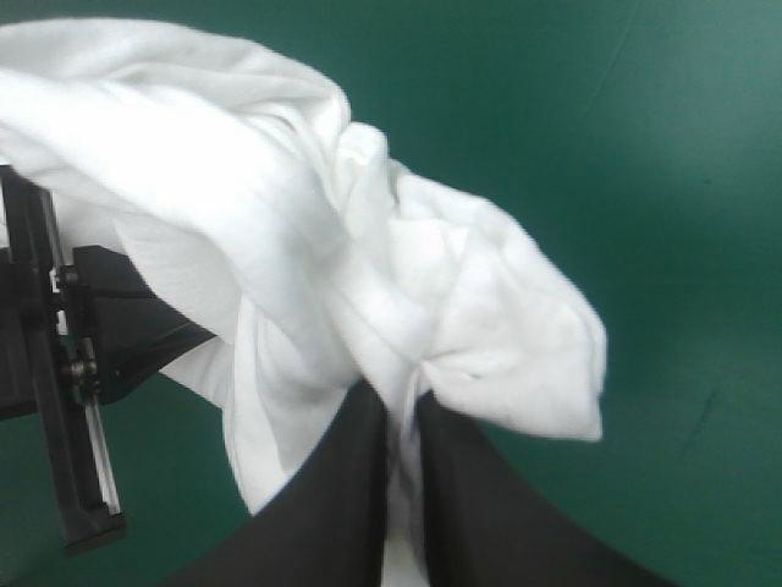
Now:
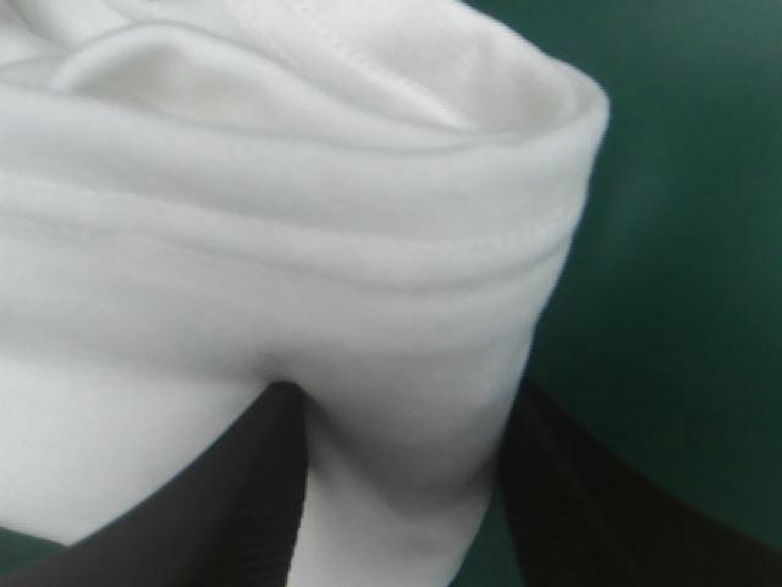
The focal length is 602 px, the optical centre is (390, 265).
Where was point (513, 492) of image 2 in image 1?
on the gripper
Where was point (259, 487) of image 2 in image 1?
on the gripper
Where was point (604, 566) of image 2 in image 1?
on the gripper
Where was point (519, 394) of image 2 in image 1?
on the gripper
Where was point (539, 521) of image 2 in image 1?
on the gripper
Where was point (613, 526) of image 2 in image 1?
on the gripper
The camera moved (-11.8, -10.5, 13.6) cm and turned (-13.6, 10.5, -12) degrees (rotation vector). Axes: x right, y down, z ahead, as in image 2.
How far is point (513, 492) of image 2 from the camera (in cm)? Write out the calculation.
Same point in image 1: it moves with the camera, so can't triangulate
Estimated depth ≈ 10.9 cm
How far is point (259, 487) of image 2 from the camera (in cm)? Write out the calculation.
Same point in image 1: it moves with the camera, so can't triangulate
Estimated depth ≈ 8.9 cm
